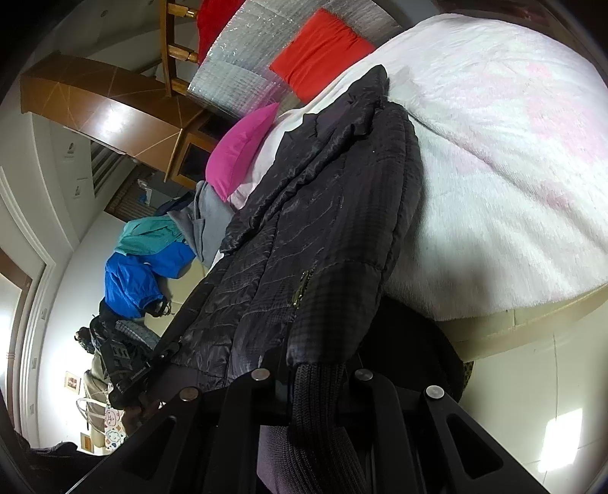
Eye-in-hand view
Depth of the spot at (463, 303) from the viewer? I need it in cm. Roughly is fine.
It's about 13 cm away.

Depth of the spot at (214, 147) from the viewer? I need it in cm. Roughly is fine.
It's about 98 cm away.

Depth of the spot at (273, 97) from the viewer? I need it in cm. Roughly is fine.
It's about 92 cm away.

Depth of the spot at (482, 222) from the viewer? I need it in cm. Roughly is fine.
It's about 13 cm away.

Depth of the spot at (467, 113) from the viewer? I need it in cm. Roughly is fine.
It's about 14 cm away.

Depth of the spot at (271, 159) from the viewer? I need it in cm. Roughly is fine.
It's about 73 cm away.

